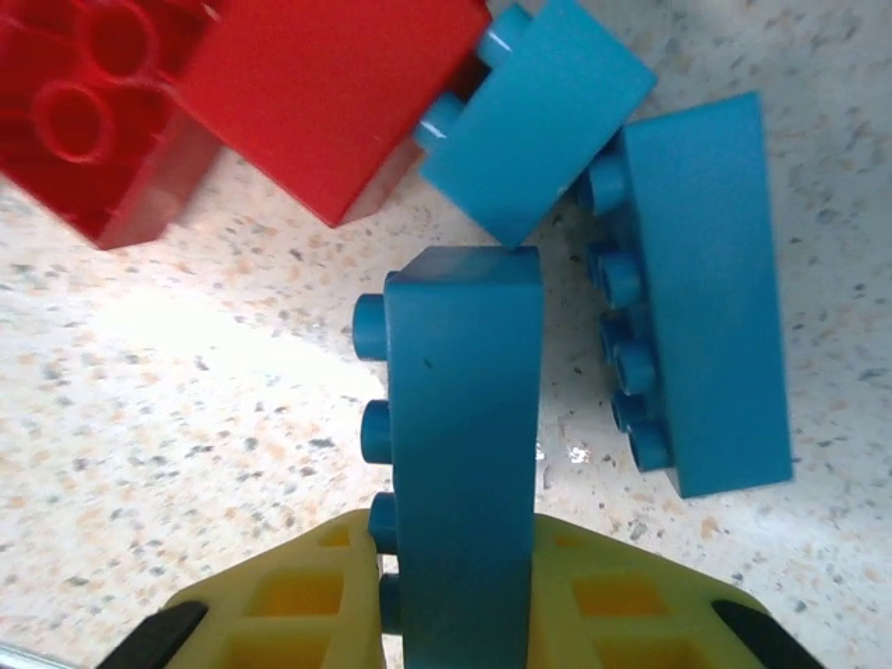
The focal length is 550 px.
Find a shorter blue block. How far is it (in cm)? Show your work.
Pixel: (535, 119)
Endpoints: (485, 76), (586, 163)
Size in pixels = √((586 − 485)² + (163 − 76)²) = 133 px
Physical size ≈ 1.9 cm
Distance = focal length × physical size / size in pixels = 550 × 1.9 / 133 = 7.9 cm
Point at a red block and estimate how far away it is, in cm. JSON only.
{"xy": [322, 96], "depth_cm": 8.0}
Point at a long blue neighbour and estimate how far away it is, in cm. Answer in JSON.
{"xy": [697, 294], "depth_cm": 8.4}
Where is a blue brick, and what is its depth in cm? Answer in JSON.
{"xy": [459, 448], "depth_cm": 6.8}
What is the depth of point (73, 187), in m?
0.097
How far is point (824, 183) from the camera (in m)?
0.107
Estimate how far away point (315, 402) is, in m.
0.128
